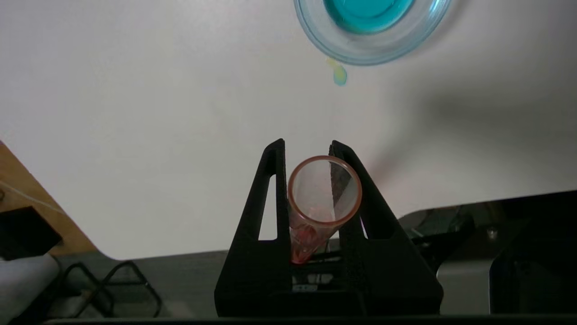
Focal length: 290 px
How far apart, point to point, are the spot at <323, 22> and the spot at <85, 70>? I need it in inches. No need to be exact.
9
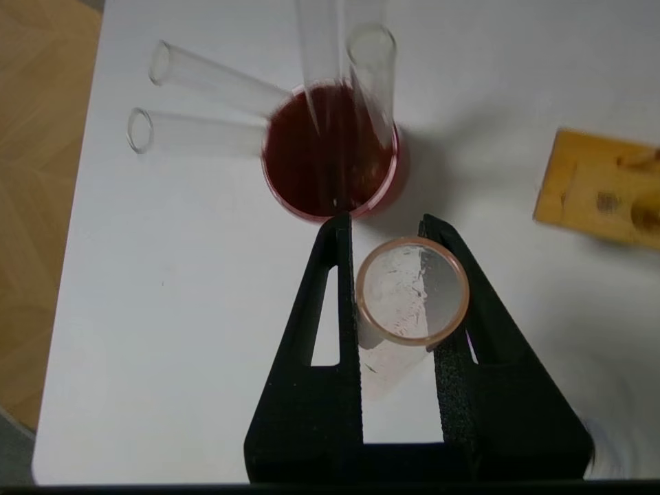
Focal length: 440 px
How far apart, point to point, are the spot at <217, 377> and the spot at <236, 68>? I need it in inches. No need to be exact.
10
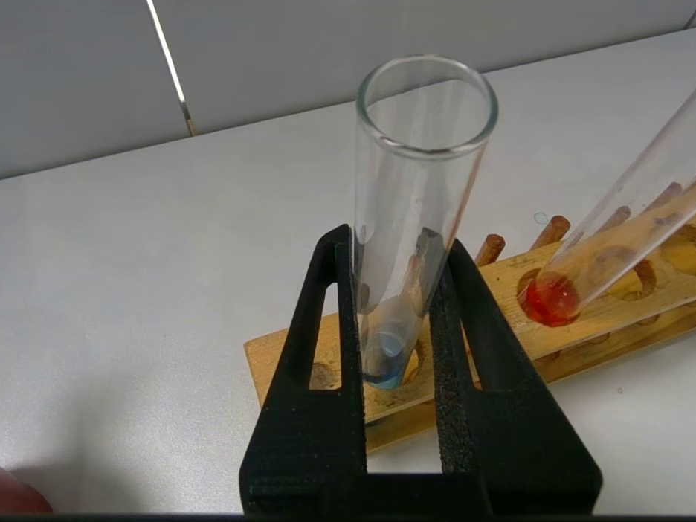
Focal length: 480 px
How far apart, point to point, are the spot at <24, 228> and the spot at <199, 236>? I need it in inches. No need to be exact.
4
